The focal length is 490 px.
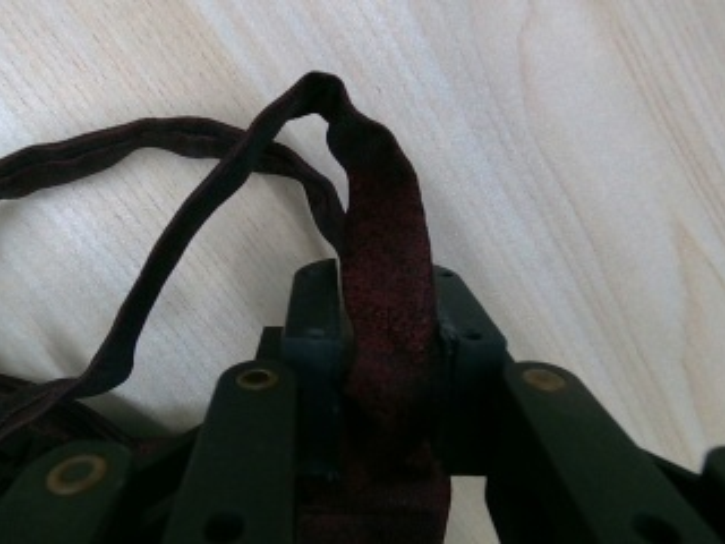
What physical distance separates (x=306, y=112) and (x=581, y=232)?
0.248 ft

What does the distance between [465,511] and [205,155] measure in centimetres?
11.2

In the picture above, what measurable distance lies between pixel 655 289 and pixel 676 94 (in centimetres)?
4.9

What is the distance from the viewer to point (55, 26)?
100mm

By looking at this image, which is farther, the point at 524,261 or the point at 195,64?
the point at 524,261

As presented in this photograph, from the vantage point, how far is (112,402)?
10.9cm

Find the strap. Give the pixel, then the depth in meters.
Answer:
(55, 159), 0.101 meters

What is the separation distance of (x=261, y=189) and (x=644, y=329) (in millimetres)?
106

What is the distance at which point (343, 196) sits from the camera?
0.107 metres

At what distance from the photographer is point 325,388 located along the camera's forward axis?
0.244 feet

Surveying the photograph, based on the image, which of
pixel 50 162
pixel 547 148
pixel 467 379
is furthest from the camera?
pixel 547 148

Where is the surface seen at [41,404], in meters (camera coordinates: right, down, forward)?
(-0.058, 0.024, 0.085)

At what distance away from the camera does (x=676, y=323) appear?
13.7cm

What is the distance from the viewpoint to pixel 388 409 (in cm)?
7.6

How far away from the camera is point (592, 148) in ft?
0.412

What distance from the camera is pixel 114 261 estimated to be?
0.109 m

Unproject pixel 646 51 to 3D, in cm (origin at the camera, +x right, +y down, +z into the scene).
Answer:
(6.9, -5.4, 12.4)

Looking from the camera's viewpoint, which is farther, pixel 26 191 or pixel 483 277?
pixel 483 277
